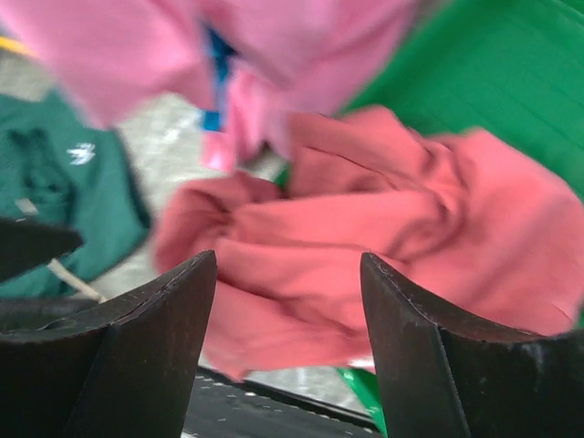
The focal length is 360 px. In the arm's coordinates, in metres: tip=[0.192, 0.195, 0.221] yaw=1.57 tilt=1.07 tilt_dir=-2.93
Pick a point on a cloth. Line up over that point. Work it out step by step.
Cloth: at (287, 265)
Where the gripper would land: (351, 266)
Offset right in the picture: about -0.042 m
Offset up in the picture: about 0.001 m
Picture right, in the arm's axes = (cos(yaw), sin(yaw)) = (cos(1.57), sin(1.57)) = (0.001, 1.000)
Picture up, in the arm's axes = (-sin(yaw), cos(yaw)) = (-1.000, 0.001)
Move = offset right * picture right + offset up * picture up = -0.042 * (0.001, 1.000) + 0.001 * (-1.000, 0.001) = (-0.001, -0.042) m
Target = tip + move = (0.192, 0.195) + (-0.001, -0.042) = (0.191, 0.153) m
Distance to move = sqrt((-0.001)^2 + (-0.042)^2) = 0.042 m
Already lined up (within 0.02 m)? 0.042 >= 0.02, so no
